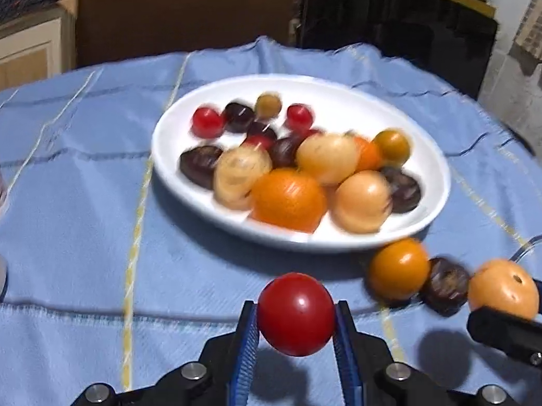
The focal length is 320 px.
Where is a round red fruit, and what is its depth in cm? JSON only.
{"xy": [296, 314], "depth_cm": 10.8}
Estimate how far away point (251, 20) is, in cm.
100.6
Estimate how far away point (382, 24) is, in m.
1.04
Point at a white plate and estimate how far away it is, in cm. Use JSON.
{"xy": [189, 196], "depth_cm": 18.9}
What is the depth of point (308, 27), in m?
1.02
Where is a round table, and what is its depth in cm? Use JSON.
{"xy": [64, 213], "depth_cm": 20.8}
